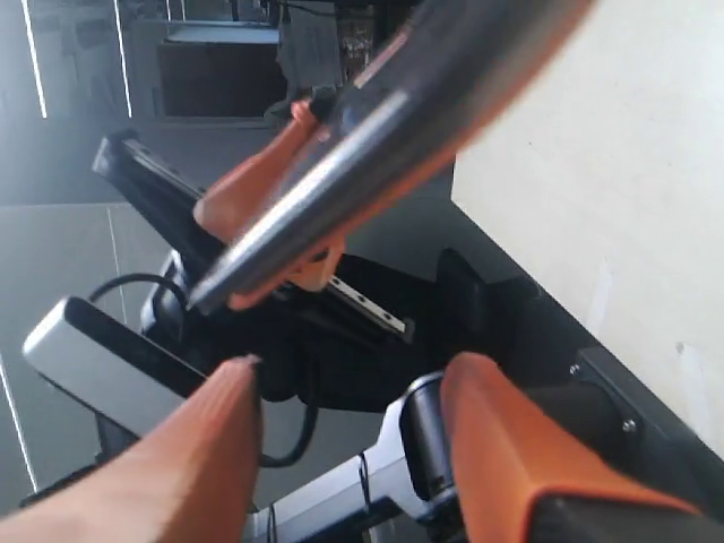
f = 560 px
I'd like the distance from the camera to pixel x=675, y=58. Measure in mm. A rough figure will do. Roughly 393 mm from the viewpoint.
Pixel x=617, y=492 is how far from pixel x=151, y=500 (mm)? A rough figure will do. My estimate is 57 mm.
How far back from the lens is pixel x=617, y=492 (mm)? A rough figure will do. About 70 mm from the camera.
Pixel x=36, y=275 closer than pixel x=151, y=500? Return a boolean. false
